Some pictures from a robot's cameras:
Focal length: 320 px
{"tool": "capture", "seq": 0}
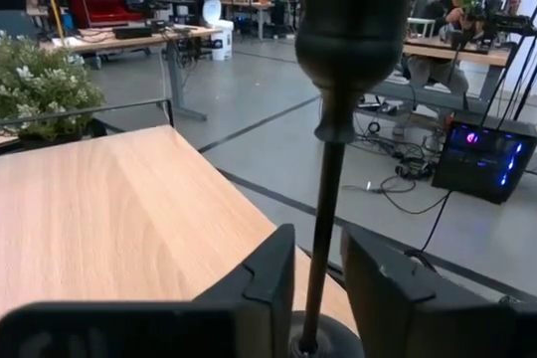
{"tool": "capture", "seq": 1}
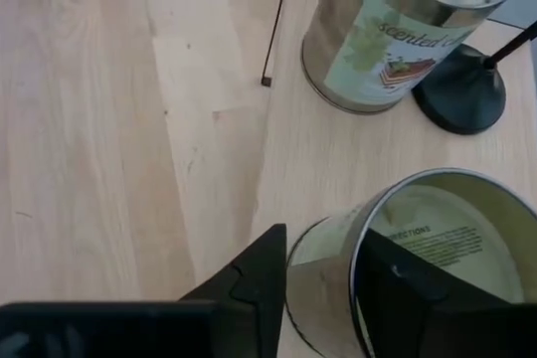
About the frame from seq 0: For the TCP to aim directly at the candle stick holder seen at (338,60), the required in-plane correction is 0.2 centimeters right and 5.6 centimeters up.
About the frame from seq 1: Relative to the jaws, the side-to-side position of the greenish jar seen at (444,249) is 5.8 centimeters right.
